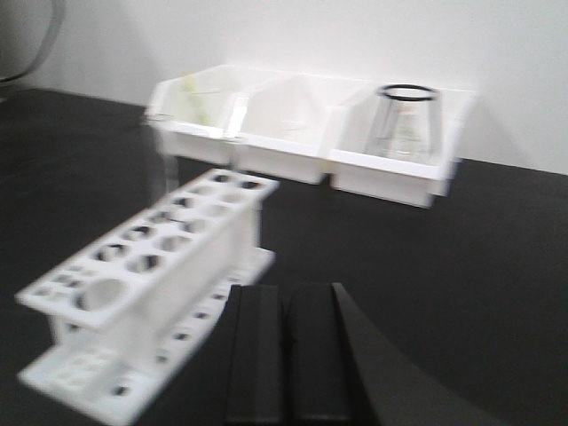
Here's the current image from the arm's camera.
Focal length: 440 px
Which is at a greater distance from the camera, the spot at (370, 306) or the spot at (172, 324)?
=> spot at (370, 306)
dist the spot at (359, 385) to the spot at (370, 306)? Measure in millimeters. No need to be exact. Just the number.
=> 348
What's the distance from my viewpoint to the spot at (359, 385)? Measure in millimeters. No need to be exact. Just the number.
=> 77
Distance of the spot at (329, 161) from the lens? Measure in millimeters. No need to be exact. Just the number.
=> 633
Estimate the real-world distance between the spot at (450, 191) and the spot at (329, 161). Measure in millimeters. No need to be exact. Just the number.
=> 177
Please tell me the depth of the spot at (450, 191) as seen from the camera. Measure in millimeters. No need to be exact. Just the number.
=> 634
